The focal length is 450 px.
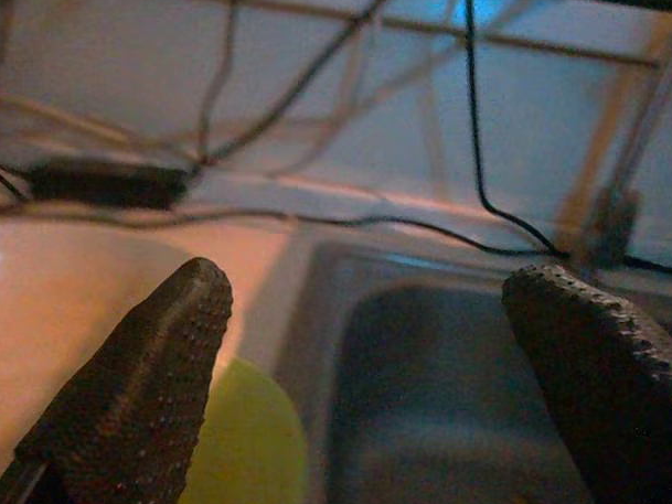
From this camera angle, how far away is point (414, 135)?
440 mm

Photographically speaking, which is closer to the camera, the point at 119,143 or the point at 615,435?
the point at 615,435

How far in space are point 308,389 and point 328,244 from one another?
200mm

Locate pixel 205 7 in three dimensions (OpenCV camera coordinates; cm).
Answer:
(-11.7, -22.0, 39.3)

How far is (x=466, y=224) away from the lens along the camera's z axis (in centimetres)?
46.6

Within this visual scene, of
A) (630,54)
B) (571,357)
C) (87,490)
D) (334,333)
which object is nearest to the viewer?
(87,490)

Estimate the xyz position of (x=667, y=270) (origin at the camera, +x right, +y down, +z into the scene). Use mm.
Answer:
(360, 20, 474)

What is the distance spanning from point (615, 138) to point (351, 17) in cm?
28.1

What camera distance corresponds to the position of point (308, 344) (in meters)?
0.287

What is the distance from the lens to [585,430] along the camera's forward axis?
0.242ft

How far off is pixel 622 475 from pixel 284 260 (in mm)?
338

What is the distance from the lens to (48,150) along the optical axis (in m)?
0.457

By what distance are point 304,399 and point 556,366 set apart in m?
0.178

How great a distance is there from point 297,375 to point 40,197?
1.054 ft

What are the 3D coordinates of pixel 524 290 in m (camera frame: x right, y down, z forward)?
(0.041, 0.008, 0.096)

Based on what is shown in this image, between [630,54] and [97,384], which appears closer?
[97,384]

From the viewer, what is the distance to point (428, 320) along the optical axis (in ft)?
1.290

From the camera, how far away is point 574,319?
79 mm

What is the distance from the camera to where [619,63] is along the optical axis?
40.2cm

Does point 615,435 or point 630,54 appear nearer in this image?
point 615,435

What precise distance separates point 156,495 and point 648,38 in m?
0.489

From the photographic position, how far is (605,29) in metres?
0.379

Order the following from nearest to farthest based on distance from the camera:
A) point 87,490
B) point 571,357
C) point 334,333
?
1. point 87,490
2. point 571,357
3. point 334,333
